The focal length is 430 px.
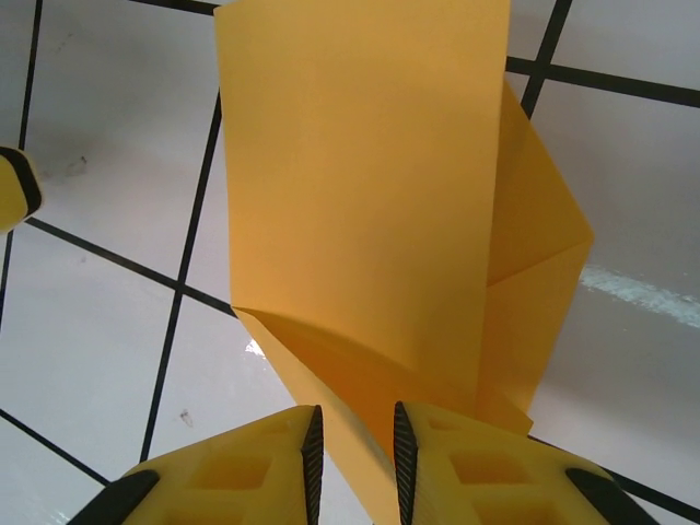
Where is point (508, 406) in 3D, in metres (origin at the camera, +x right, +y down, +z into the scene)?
(0.046, 0.041, 0.125)

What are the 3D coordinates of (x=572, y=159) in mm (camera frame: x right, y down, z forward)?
(60, -29, 116)

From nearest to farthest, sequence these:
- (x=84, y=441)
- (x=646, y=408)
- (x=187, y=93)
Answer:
(x=646, y=408)
(x=187, y=93)
(x=84, y=441)

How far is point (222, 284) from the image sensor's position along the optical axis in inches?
6.26

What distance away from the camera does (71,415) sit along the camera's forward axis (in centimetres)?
19.5

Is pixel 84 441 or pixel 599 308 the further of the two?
pixel 84 441

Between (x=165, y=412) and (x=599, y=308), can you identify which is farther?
(x=165, y=412)

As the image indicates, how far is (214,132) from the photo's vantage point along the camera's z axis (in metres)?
0.15

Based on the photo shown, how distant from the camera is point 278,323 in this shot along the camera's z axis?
0.463ft

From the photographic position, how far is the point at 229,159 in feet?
0.47

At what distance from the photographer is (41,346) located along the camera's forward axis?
198 millimetres

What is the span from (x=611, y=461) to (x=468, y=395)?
0.174 ft

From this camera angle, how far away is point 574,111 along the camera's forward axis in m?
0.11

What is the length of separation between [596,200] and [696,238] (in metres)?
0.03

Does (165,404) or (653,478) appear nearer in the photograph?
(653,478)

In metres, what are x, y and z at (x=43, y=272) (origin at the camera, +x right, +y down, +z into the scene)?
(-0.138, 0.003, 0.193)

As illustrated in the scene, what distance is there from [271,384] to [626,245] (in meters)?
0.12

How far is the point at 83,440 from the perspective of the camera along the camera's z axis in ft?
0.64

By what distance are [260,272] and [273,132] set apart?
0.149ft

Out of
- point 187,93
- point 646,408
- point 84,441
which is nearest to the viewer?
point 646,408

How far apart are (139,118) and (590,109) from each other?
155mm

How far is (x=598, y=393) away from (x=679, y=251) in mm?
43

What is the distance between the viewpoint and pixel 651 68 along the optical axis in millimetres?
108
